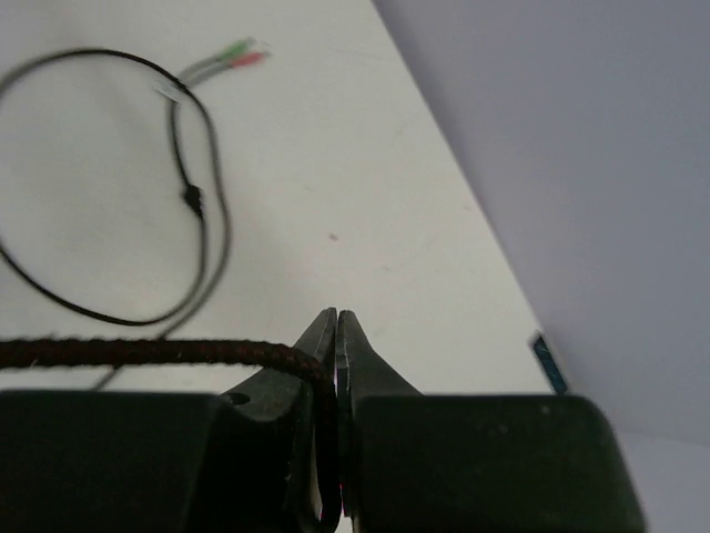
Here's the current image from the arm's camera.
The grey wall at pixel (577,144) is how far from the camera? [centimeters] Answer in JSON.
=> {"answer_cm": 45.5}
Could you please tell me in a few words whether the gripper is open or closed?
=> It looks closed.
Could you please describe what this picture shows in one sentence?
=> A dark gripper with a braided cord across it points at a white surface, on which a looped black cable with coloured ends is lying.
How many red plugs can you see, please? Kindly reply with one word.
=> One
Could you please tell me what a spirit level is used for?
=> A spirit level is used to check whether a surface is perfectly horizontal or vertical.
